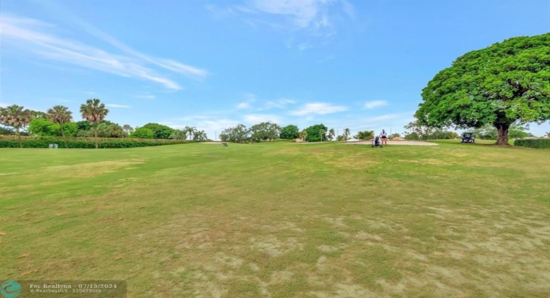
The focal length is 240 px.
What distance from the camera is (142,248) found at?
3.89 m

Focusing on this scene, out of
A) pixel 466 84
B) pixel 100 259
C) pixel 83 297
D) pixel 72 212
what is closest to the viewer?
pixel 83 297

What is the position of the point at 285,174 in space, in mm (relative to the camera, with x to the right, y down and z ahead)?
(518, 1205, 11344)

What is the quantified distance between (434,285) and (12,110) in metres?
84.1

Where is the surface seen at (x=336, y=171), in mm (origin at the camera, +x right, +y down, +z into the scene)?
(3108, 1141, 12156)

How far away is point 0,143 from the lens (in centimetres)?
4581

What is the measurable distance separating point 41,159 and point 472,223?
26.4 meters

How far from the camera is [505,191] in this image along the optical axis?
812 cm

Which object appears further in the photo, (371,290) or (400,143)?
(400,143)

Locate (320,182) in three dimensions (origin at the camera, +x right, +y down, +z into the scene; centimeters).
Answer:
(181, 135, 956)

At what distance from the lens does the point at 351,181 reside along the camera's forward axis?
9.80m

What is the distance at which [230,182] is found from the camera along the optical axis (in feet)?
31.4

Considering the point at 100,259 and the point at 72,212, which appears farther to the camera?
the point at 72,212

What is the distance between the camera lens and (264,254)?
372 centimetres

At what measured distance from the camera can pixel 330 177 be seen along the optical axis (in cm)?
1070

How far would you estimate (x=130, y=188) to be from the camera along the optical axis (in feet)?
27.6

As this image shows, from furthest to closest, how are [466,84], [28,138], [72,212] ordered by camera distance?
[28,138], [466,84], [72,212]

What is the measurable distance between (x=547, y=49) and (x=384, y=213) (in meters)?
30.8

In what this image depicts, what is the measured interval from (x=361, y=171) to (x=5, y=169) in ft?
63.2

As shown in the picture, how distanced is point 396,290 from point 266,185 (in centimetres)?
638

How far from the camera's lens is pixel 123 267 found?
3.28 meters

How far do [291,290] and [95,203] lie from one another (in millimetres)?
6246

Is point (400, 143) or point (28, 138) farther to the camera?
point (28, 138)
